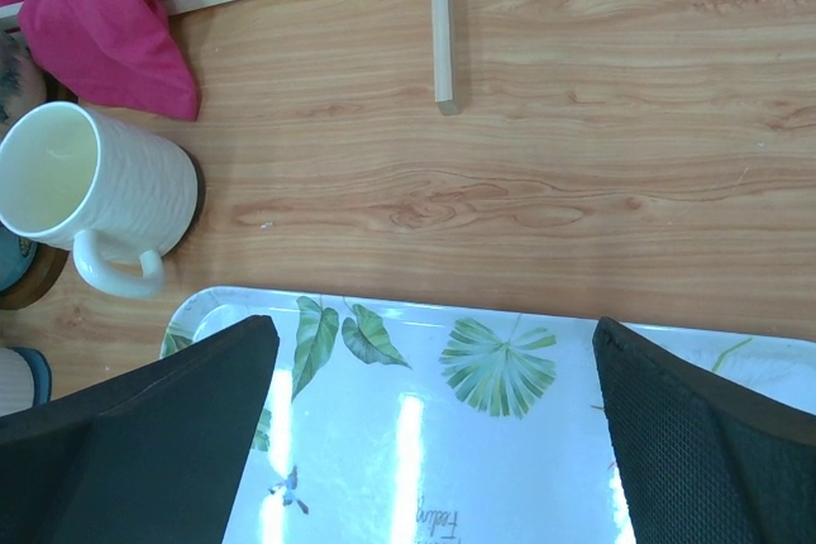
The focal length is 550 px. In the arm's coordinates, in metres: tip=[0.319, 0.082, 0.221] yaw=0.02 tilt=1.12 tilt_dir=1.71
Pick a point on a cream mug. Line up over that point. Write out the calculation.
Cream mug: pixel (81, 161)
Going straight down, the gripper lands at: (521, 361)
Gap right in the image ≈ -0.301 m
Gap up in the image ≈ 0.139 m
Image right, in the arm's axes = (cos(yaw), sin(yaw)) = (cos(0.02), sin(0.02)) = (1.000, 0.020)
Image up, in the arm's axes = (-sin(yaw), cos(yaw)) = (-0.020, 1.000)
Move = gap right × image right + gap up × image up = -0.301 × (1.000, 0.020) + 0.139 × (-0.020, 1.000) = (-0.304, 0.133) m
Goal = tip + move = (0.319, 0.082) + (-0.304, 0.133) = (0.015, 0.215) m
Distance to move = √((-0.304)² + 0.133²) = 0.332 m
Lined up to begin with (within 0.02 m)? 0.332 ≥ 0.02, so no
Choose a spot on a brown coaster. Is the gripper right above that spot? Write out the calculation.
Brown coaster: pixel (32, 285)
Going straight down, the gripper lands at: (521, 361)
Gap right in the image ≈ -0.395 m
Gap up in the image ≈ 0.064 m
Image right, in the arm's axes = (cos(yaw), sin(yaw)) = (cos(0.02), sin(0.02)) = (1.000, 0.020)
Image up, in the arm's axes = (-sin(yaw), cos(yaw)) = (-0.020, 1.000)
Move = gap right × image right + gap up × image up = -0.395 × (1.000, 0.020) + 0.064 × (-0.020, 1.000) = (-0.396, 0.056) m
Goal = tip + move = (0.319, 0.082) + (-0.396, 0.056) = (-0.077, 0.138) m
Distance to move = √((-0.396)² + 0.056²) = 0.400 m
Lined up (within 0.02 m)? 0.400 ≥ 0.02, so no
